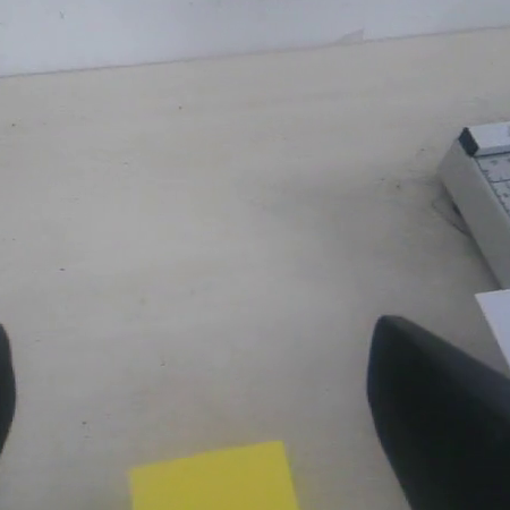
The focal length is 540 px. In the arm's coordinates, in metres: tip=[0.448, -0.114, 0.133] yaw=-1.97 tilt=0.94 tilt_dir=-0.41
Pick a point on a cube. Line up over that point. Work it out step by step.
Cube: pixel (217, 492)
Spot straight below the gripper: (172, 460)
Error right in the picture ≈ 0.017 m
Error up in the picture ≈ -0.010 m
Picture right, in the arm's axes = (cos(yaw), sin(yaw)) = (cos(-1.97), sin(-1.97)) = (-0.389, -0.921)
Picture up, in the arm's axes = (-sin(yaw), cos(yaw)) = (0.921, -0.389)
Move = error right × picture right + error up × picture up = 0.017 × (-0.389, -0.921) + (-0.010) × (0.921, -0.389) = (-0.016, -0.012) m
Goal = tip + move = (0.448, -0.114) + (-0.016, -0.012) = (0.432, -0.126) m
Distance to move = √((-0.016)² + (-0.012)²) = 0.02000 m
Lined up to begin with (within 0.02 m)? 0.02000 ≥ 0.02, so no
